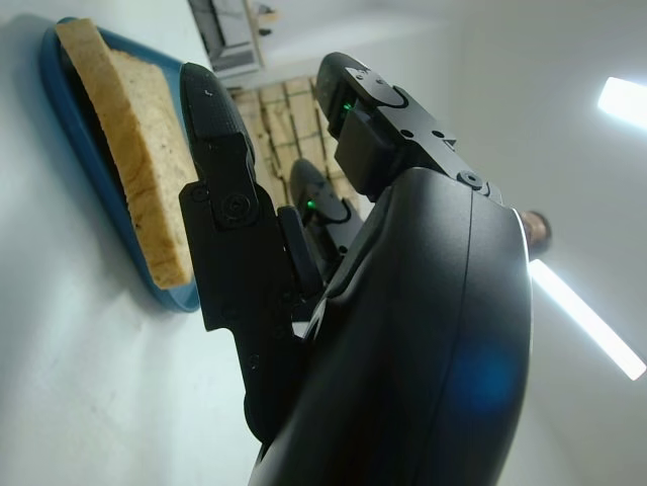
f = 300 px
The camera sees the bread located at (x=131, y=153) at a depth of 138mm.
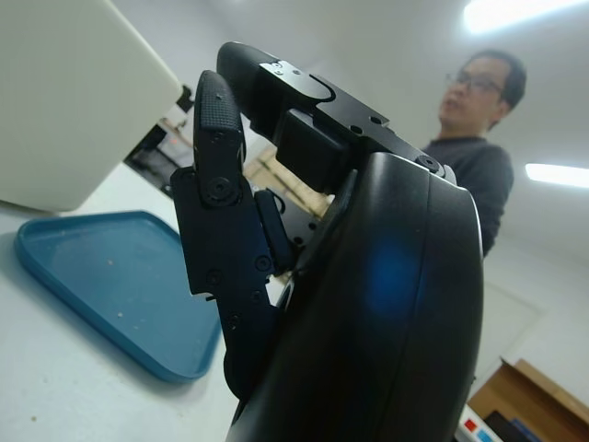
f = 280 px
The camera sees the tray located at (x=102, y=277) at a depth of 229mm.
